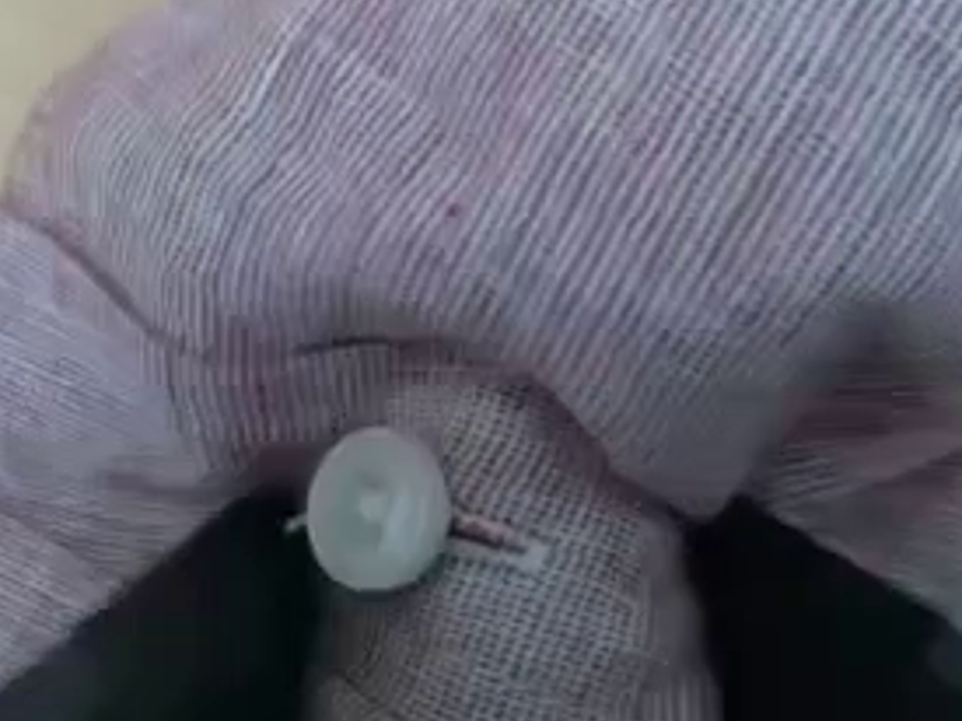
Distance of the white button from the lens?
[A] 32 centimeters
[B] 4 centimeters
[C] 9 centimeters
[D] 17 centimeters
C
